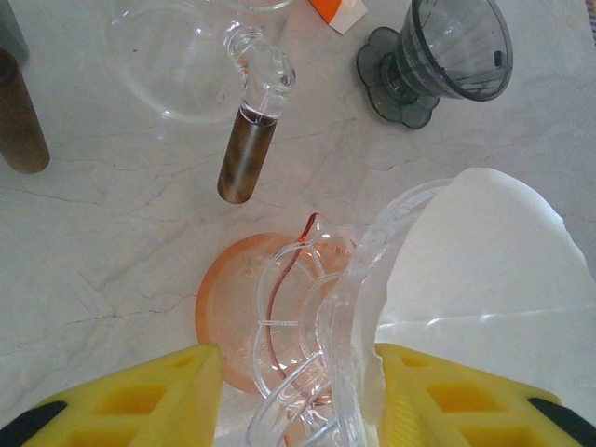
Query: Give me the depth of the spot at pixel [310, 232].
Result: 275 millimeters
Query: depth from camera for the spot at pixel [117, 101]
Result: 231 millimeters
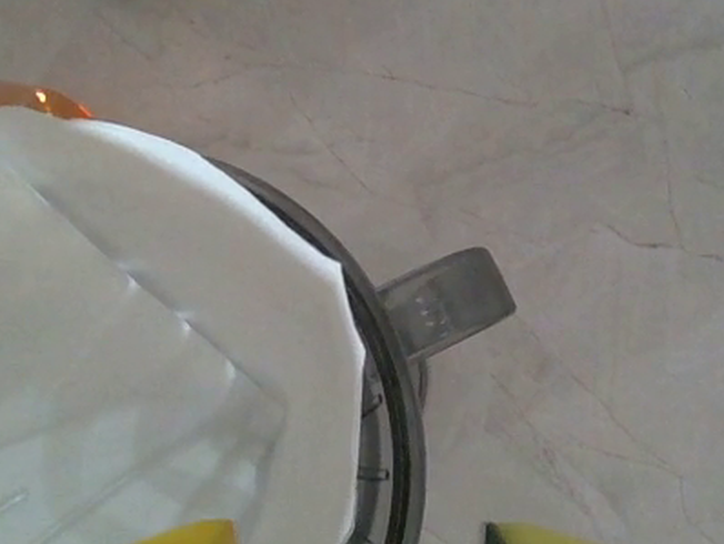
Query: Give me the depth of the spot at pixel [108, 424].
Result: 145 millimeters
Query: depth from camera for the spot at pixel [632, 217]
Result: 282 millimeters
